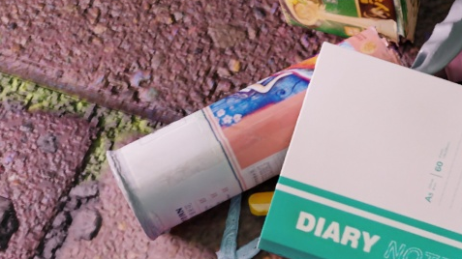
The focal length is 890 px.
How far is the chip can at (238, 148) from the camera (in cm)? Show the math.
Opposite edges: (125, 198), (402, 60)
Physical size parallel to the image plane ≈ 22.4 cm
Size in pixels = √((402 - 125)² + (198 - 60)²) = 309 px
Depth = focal length × physical size / size in pixels = 890 × 22.4 / 309 = 64.5 cm
